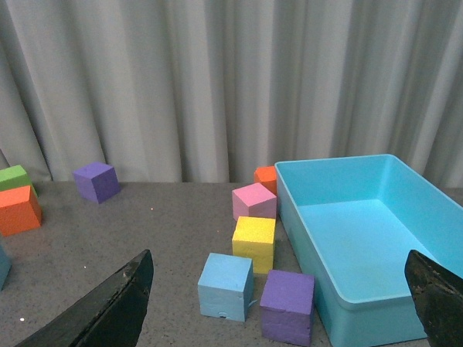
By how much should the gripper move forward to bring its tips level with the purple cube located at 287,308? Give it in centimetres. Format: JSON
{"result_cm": 15.4}
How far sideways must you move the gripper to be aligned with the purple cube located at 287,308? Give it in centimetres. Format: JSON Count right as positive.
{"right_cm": 3.6}
